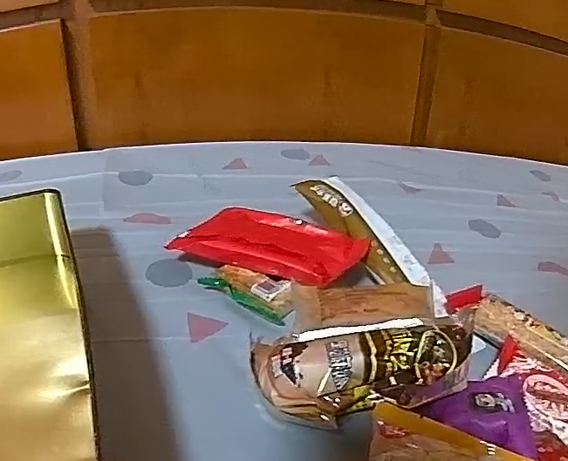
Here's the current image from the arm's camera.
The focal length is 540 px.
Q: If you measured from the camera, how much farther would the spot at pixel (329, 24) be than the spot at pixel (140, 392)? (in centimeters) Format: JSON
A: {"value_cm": 31.4}
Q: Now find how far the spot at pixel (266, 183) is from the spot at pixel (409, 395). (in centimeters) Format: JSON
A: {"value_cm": 28.9}
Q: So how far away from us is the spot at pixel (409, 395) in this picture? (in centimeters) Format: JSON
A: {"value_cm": 23.2}
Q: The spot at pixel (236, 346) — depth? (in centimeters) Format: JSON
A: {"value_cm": 29.1}
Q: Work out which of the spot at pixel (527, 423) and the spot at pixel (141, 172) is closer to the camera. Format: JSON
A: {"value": "spot at pixel (527, 423)"}
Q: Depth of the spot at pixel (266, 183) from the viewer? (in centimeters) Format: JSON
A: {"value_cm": 48.7}
